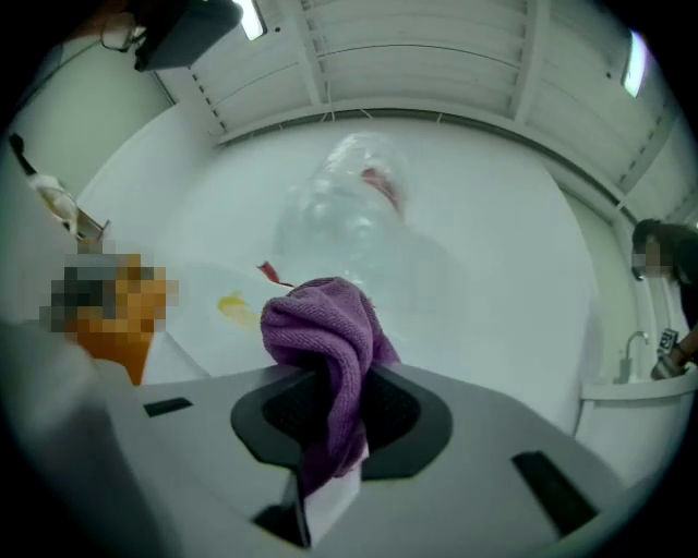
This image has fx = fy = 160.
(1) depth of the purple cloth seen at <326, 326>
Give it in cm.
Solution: 8.6 cm
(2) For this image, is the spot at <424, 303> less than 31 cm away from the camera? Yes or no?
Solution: No
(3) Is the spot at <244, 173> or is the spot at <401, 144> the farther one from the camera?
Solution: The spot at <244, 173>
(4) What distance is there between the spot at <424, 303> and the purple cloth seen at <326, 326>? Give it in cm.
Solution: 47.5 cm
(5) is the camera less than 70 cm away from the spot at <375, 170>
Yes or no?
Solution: Yes
